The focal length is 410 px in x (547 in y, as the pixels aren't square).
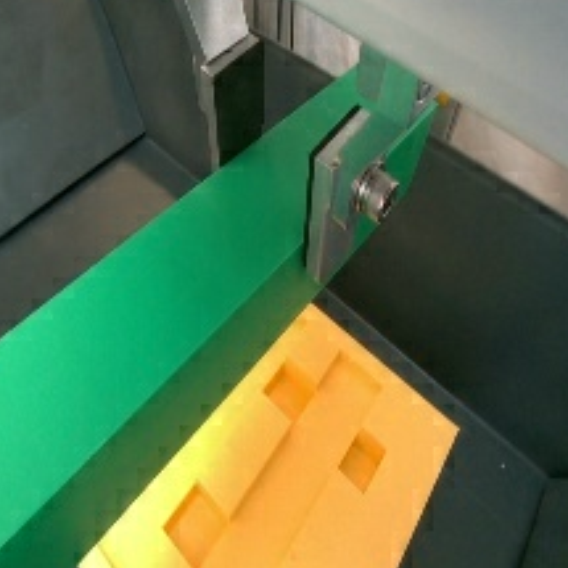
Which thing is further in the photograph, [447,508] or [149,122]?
[149,122]

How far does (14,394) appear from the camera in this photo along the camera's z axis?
3.98 inches

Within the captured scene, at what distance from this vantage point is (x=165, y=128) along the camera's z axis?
0.52 metres

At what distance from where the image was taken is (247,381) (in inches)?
12.88

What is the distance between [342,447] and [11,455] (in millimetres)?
251

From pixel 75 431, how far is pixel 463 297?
0.33 m

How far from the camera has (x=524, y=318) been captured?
329 mm

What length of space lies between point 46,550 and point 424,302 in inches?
13.25

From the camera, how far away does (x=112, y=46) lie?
1.695 feet

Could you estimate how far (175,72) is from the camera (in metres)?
0.47

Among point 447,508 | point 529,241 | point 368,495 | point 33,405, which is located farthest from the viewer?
point 447,508

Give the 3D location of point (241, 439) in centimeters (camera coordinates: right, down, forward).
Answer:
(-3.1, 8.5, 29.7)

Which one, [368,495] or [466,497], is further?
[466,497]

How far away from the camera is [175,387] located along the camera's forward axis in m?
0.12

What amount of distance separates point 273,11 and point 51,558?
0.44 metres

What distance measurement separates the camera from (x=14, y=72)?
0.45 metres

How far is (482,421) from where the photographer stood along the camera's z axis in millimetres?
381

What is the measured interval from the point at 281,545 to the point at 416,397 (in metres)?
0.13

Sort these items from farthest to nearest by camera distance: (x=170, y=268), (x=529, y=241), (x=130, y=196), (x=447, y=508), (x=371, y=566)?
(x=130, y=196)
(x=447, y=508)
(x=529, y=241)
(x=371, y=566)
(x=170, y=268)

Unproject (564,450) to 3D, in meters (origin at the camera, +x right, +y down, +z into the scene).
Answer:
(0.227, 0.102, 0.344)

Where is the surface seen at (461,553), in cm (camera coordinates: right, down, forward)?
(13.7, 15.8, 32.4)

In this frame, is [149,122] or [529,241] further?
[149,122]

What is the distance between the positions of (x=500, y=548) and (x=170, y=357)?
0.33 m
